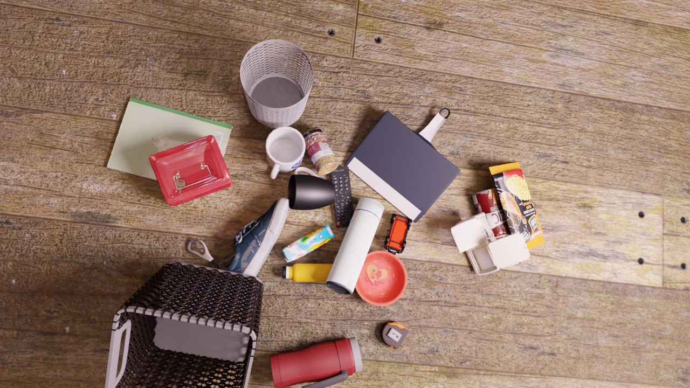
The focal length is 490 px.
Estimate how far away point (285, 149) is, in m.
1.134
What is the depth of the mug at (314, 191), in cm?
119.0
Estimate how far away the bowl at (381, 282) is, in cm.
119.0
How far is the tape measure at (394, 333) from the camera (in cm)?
118.0
